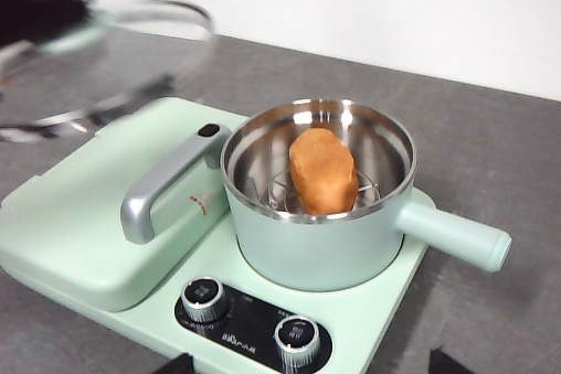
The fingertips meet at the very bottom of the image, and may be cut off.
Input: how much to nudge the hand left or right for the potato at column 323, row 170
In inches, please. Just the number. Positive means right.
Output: +0.4
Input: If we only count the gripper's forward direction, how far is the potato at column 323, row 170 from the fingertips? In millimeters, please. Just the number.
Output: 282
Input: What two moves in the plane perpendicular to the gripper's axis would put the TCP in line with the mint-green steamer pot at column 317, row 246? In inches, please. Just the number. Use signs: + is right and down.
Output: +0.2, +2.4
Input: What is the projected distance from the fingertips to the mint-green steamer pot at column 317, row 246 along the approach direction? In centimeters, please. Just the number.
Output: 24.0
